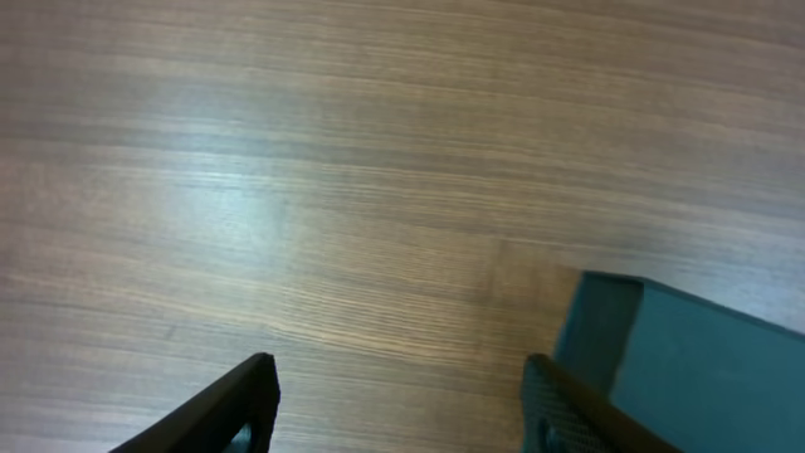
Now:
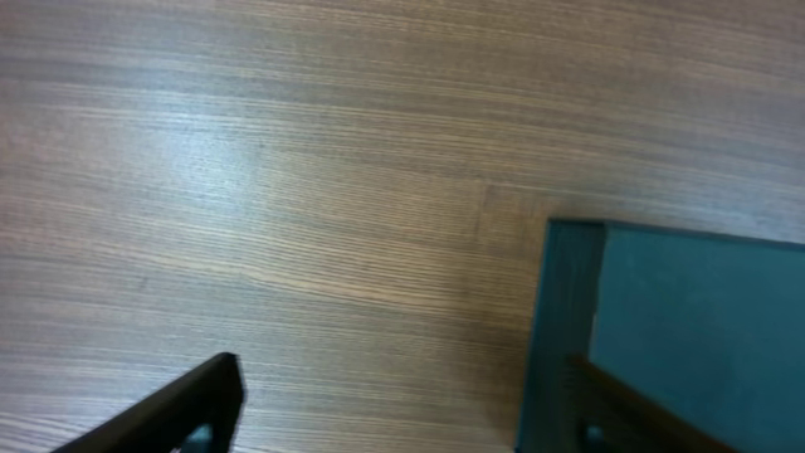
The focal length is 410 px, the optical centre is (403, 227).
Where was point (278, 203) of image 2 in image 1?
[300, 256]
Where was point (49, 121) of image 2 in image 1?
[97, 180]
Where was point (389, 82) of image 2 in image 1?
[406, 143]
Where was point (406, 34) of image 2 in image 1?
[423, 100]
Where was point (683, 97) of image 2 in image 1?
[690, 155]
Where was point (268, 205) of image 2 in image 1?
[291, 258]
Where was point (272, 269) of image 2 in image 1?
[292, 320]
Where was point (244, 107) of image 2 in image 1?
[272, 167]
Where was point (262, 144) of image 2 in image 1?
[287, 200]
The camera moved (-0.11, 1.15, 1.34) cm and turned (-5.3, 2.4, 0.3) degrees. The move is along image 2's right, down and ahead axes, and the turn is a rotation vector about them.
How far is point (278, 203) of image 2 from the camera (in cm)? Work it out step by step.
Match in image 1: (300, 256)
Lens distortion: small
With the camera's turn undone = (300, 256) rotated by (5.3, -2.4, -0.3) degrees = (282, 219)
Parallax in y = 219 − 203 = 16 px
Pixels from centre = 219 − 227 = -8 px
Depth = (focal length × move down − pixels from centre × move ahead) ÷ parallax = (410 × 1.15 − (-8) × 1.34) ÷ 16 = (471.5 − (-10.72)) ÷ 16 = 482.22 ÷ 16 = 30.1 cm
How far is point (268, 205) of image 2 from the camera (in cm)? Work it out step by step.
Match in image 1: (291, 258)
Lens distortion: small
With the camera's turn undone = (291, 258) rotated by (5.3, -2.4, -0.3) degrees = (273, 221)
Parallax in y = 221 − 205 = 16 px
Pixels from centre = 221 − 227 = -6 px
Depth = (focal length × move down − pixels from centre × move ahead) ÷ parallax = (410 × 1.15 − (-6) × 1.34) ÷ 16 = (471.5 − (-8.04)) ÷ 16 = 479.54 ÷ 16 = 30.0 cm
